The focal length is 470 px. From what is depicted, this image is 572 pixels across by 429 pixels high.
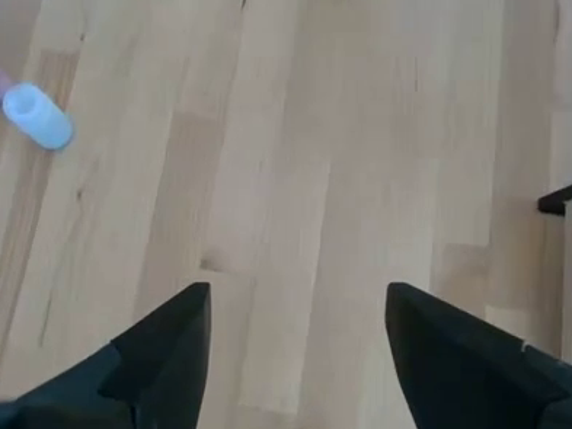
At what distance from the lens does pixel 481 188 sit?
423 millimetres

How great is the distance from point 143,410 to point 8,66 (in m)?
0.443

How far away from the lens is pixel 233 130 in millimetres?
413

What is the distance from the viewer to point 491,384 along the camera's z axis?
0.232ft

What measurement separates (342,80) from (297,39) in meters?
0.056

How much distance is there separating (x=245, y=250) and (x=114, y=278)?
109mm

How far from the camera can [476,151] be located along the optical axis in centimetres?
42.9

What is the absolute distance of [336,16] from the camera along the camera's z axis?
1.460ft

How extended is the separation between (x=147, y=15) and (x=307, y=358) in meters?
0.333

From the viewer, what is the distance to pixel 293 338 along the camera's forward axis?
0.381 m

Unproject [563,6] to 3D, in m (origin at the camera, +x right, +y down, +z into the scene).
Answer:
(0.260, -0.195, 0.469)

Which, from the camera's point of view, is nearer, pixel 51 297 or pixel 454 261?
pixel 51 297

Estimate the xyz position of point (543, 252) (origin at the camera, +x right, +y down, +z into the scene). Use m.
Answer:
(0.216, 0.032, 0.416)

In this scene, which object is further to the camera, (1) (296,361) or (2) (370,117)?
(2) (370,117)

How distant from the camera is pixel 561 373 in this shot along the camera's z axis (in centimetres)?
6.9

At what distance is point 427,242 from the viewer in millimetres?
408

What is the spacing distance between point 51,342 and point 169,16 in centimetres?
30.1

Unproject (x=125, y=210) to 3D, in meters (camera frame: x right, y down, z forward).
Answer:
(-0.134, -0.004, 0.389)

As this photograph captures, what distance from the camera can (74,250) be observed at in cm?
37.8

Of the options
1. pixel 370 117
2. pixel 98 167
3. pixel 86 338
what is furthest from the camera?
pixel 370 117

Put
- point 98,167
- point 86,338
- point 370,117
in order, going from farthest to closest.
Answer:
point 370,117 → point 98,167 → point 86,338

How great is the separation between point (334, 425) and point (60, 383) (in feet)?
1.138

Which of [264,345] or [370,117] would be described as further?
[370,117]
